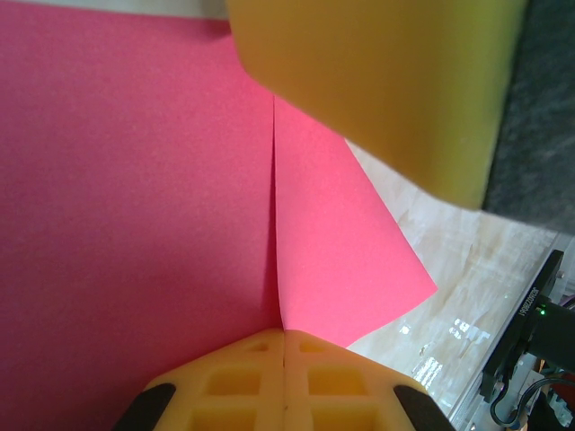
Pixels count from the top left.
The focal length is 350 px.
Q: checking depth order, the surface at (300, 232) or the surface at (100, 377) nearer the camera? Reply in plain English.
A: The surface at (100, 377) is the nearer one.
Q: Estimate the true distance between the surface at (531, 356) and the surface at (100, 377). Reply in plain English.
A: The distance is about 47.4 cm.
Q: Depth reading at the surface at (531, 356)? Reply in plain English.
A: 39.4 cm, roughly.
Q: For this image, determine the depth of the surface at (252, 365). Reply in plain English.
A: The surface at (252, 365) sits about 7.1 cm away.
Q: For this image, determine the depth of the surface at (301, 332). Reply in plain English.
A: Roughly 8.8 cm from the viewpoint.
